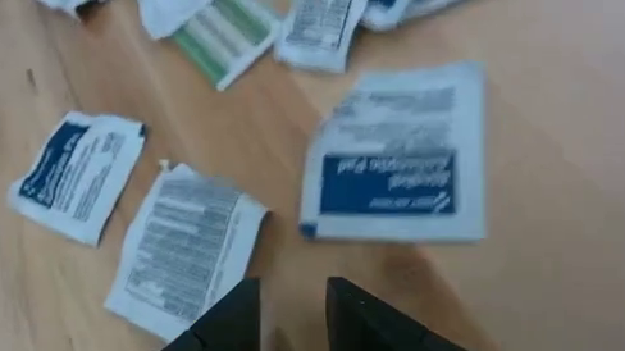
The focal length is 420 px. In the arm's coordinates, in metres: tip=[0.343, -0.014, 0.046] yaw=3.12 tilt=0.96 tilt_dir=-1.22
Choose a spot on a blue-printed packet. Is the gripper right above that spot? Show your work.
Blue-printed packet: pixel (397, 172)
Where the gripper would land: (305, 306)
Gap right in the picture: about 0.031 m
Gap up in the picture: about 0.034 m
Picture right, in the arm's axes = (cos(yaw), sin(yaw)) = (cos(3.12), sin(3.12)) = (-1.000, 0.022)
Picture up, in the arm's axes = (-sin(yaw), cos(yaw)) = (-0.022, -1.000)
Move = gap right * picture right + gap up * picture up = 0.031 * (-1.000, 0.022) + 0.034 * (-0.022, -1.000) = (-0.032, -0.033) m
Goal = tip + move = (0.343, -0.014) + (-0.032, -0.033) = (0.311, -0.047) m
Distance to move = sqrt((-0.032)^2 + (-0.033)^2) = 0.046 m
Lined up (within 0.02 m)? 0.046 >= 0.02, so no
